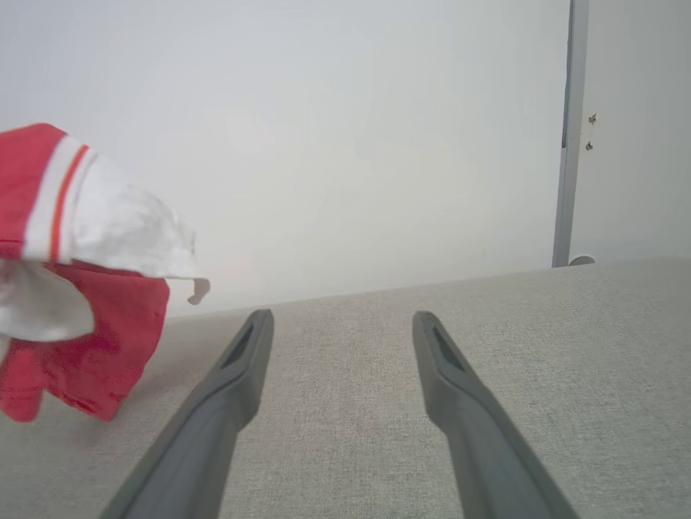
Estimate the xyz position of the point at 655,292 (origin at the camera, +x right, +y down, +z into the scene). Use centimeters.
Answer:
(27.7, 2.9, 32.0)

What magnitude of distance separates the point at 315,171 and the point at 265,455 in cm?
38.1

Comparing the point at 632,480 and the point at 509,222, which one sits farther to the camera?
the point at 509,222

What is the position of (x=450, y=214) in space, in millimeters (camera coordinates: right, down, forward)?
(153, -65, 528)

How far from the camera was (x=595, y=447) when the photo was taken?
19.2cm

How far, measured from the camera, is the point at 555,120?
47.3cm

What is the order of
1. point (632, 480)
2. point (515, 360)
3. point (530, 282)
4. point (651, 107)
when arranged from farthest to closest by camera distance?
point (651, 107)
point (530, 282)
point (515, 360)
point (632, 480)

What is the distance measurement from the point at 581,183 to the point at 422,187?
0.857 feet

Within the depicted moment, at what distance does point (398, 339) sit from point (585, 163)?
1.499 ft

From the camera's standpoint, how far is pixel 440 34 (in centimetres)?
43.7

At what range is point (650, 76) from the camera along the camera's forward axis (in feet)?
1.620

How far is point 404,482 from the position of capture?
0.191m

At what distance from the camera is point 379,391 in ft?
0.828

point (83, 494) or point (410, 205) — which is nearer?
point (83, 494)

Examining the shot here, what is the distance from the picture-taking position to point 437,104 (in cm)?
47.0

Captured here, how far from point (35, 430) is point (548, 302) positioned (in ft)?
1.463

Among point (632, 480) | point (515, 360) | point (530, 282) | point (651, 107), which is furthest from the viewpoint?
point (651, 107)

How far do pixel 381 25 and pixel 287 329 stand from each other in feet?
1.240

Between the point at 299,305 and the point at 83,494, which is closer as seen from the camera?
the point at 83,494

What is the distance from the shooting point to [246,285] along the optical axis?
590mm

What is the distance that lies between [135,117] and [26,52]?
0.165m

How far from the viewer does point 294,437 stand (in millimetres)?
228

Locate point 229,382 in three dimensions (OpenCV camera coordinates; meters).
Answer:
(-0.026, 0.028, 0.080)
